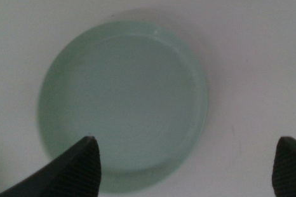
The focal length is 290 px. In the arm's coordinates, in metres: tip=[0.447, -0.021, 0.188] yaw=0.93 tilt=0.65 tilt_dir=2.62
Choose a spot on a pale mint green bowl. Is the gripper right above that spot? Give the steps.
Pale mint green bowl: pixel (123, 105)
Spot straight below the gripper: (193, 168)
Error right in the image ≈ -0.075 m
Error up in the image ≈ 0.066 m
Image right, in the arm's axes = (cos(yaw), sin(yaw)) = (cos(0.93), sin(0.93)) = (0.598, 0.802)
Image up, in the arm's axes = (-sin(yaw), cos(yaw)) = (-0.802, 0.598)
Move = error right × image right + error up × image up = -0.075 × (0.598, 0.802) + 0.066 × (-0.802, 0.598) = (-0.098, -0.021) m
New position = tip + move = (0.447, -0.021) + (-0.098, -0.021) = (0.349, -0.042) m
Length of the move = √((-0.098)² + (-0.021)²) = 0.100 m
Lined up (within 0.02 m)? 0.100 ≥ 0.02, so no
